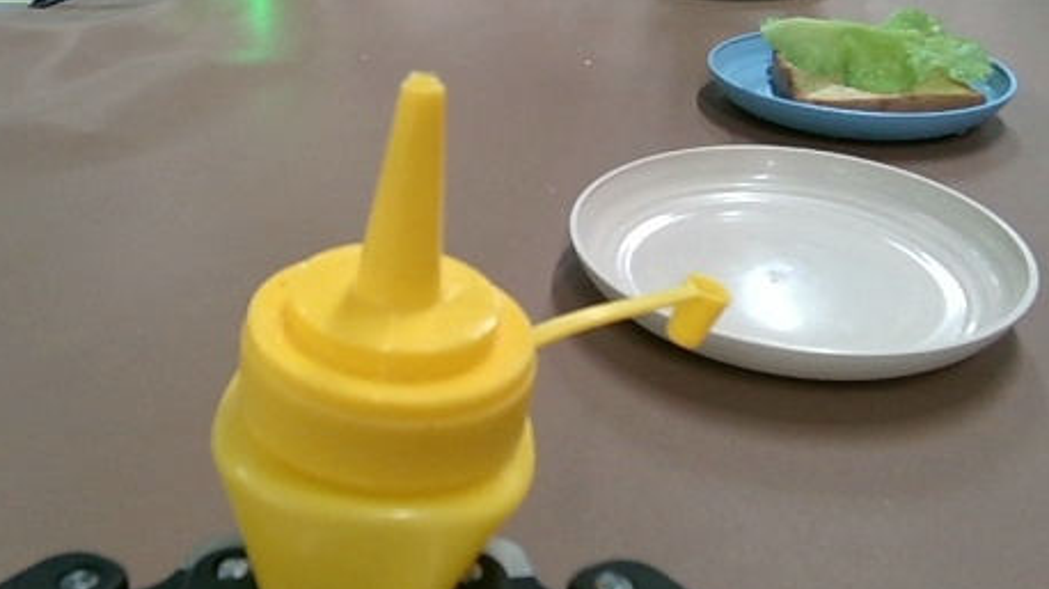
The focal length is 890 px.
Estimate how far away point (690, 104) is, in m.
0.64
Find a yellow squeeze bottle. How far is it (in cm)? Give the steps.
Pixel: (372, 436)
Edges: (248, 314), (514, 510)
Size in the image = √((514 - 248)² + (510 - 314)²) = 330 px
Actual size ≈ 3.9 cm
Distance from the camera = focal length × actual size / size in the image = 890 × 3.9 / 330 = 10.5 cm
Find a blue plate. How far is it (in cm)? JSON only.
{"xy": [743, 58], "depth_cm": 67.0}
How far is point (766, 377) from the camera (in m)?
0.35
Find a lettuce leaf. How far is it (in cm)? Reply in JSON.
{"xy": [885, 58], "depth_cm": 58.9}
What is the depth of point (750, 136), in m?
0.58
